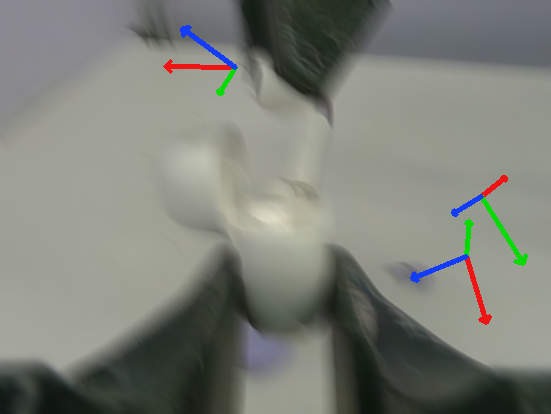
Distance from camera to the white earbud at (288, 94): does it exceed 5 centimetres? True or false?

true

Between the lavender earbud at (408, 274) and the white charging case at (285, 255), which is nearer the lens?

white charging case

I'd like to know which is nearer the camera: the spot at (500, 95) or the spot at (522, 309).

spot at (522, 309)

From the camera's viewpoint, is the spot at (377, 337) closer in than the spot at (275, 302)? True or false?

true

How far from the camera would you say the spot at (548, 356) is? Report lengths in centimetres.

39.7

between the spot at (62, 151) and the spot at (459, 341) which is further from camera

spot at (62, 151)

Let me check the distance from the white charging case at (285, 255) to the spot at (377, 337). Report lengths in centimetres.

2.9

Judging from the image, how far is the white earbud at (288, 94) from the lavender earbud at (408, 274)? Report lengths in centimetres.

36.7

